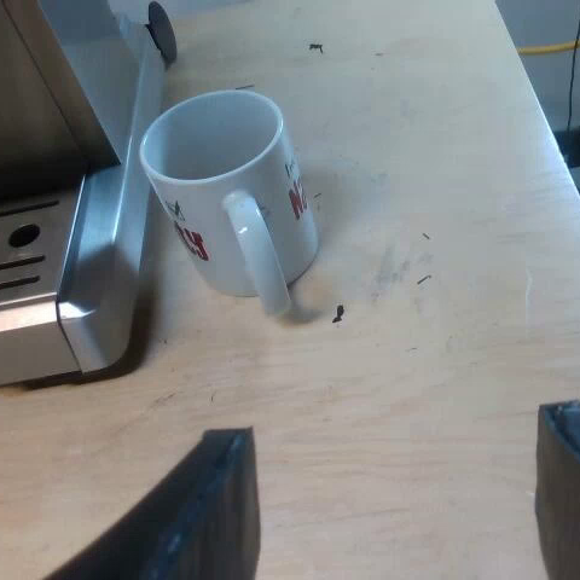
Side to side, the width of the mug located at (226, 193) is about 7.6 cm.
The mug located at (226, 193) and the counter located at (468, 338) sit about 15.6 cm from each other.
The estimate for the length of the mug located at (226, 193) is 14.0 cm.
The distance from the camera to the machine located at (57, 290) is 40.4 cm.
